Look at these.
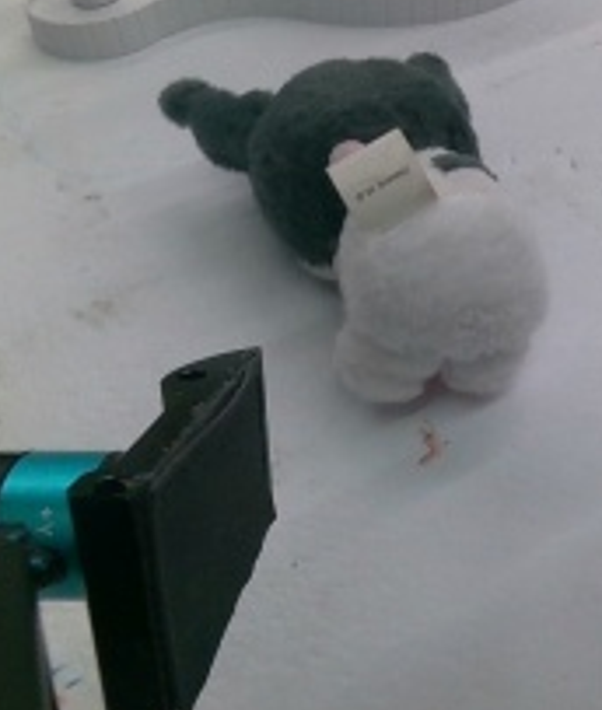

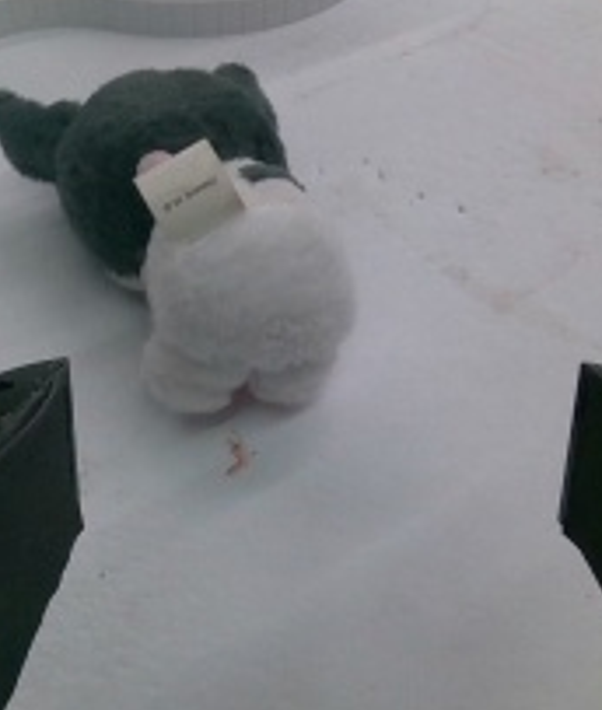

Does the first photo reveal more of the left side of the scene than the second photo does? yes
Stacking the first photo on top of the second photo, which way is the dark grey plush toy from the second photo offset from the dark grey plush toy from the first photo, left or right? left
